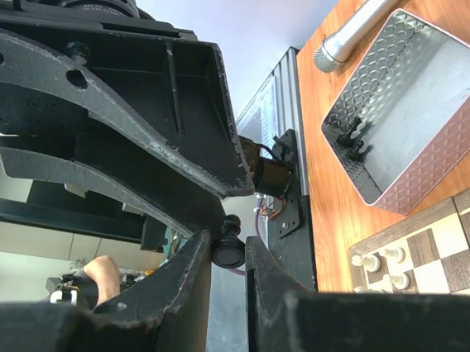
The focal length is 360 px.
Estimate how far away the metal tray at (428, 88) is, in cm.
37.4
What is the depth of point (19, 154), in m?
0.17
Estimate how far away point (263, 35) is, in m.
0.73
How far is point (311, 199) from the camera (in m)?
0.56
